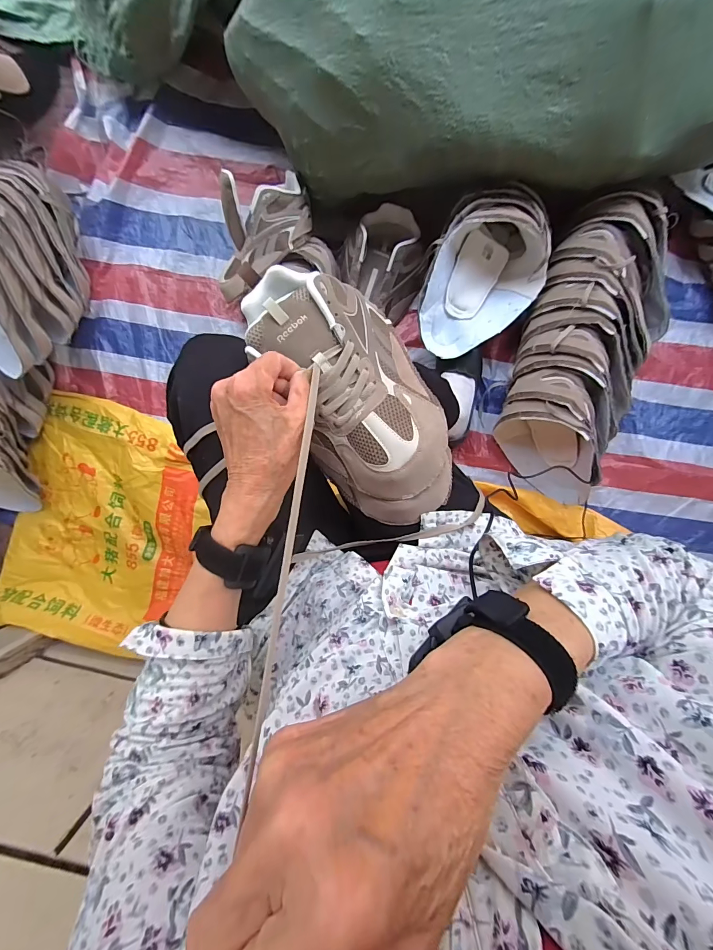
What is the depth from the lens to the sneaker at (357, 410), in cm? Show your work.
Edge pixels: (273, 266), (432, 512)
Physical size across the line of sight ≈ 29.0 cm
Apparent size = √((432 − 273)² + (512 − 266)²) = 293 px
Focal length ≈ 360 px
Distance = focal length × physical size ÷ apparent size = 360 × 29.0 ÷ 293 = 35.6 cm
